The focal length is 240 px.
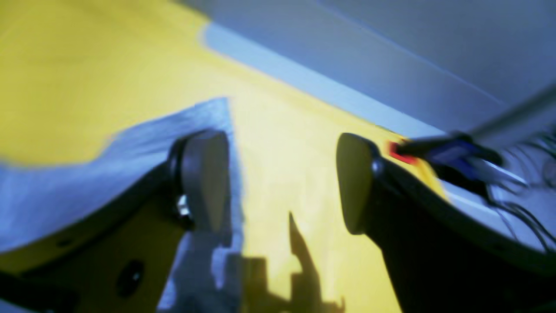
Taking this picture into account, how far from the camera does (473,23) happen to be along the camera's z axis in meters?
0.307

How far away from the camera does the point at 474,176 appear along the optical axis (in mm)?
412

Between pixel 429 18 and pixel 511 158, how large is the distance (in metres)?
0.399

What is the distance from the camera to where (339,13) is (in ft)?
1.136

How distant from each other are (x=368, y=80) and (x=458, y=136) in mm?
167

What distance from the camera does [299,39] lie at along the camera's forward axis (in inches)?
15.67

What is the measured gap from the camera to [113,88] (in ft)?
0.970

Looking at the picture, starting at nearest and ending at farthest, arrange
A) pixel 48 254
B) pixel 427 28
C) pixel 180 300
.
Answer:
pixel 48 254
pixel 180 300
pixel 427 28

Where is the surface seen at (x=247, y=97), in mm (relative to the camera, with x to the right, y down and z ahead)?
(-47, -90, 364)

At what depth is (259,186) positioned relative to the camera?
0.994ft

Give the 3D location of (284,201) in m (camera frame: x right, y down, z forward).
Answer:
(0.008, 0.056, 0.305)

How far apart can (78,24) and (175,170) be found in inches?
15.27

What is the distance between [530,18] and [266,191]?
1.276 feet

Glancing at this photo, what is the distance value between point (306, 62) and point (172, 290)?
392 millimetres

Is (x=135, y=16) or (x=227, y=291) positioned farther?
(x=135, y=16)

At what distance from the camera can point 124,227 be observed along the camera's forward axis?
6.2 cm

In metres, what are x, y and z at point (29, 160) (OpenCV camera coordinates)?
(-0.242, 0.004, 0.228)

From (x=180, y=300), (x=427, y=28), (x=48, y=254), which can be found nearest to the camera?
(x=48, y=254)

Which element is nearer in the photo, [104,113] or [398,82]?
[104,113]

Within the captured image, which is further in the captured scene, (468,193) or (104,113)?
(468,193)

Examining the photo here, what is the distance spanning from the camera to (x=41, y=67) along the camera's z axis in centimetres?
27.5

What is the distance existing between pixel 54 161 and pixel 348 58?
41.6 cm

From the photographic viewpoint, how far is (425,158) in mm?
381
